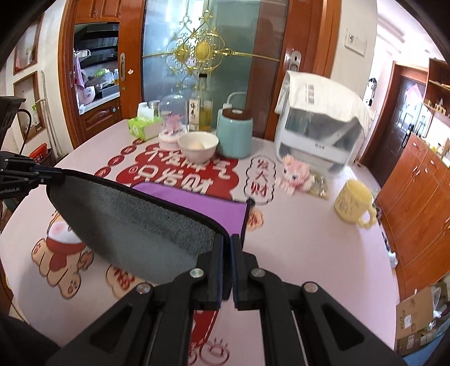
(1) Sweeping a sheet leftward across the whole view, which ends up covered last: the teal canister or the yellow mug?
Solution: The teal canister
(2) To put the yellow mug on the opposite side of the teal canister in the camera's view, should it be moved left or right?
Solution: Left
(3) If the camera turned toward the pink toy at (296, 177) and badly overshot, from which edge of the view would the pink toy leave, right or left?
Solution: Left
